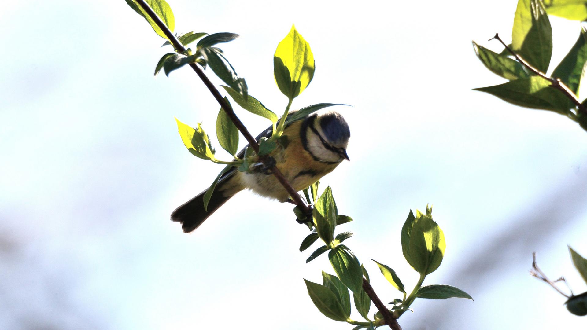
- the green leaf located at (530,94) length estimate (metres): 0.048
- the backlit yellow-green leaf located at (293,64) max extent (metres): 0.045
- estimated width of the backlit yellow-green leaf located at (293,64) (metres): 0.025
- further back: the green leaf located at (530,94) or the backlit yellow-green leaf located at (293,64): backlit yellow-green leaf
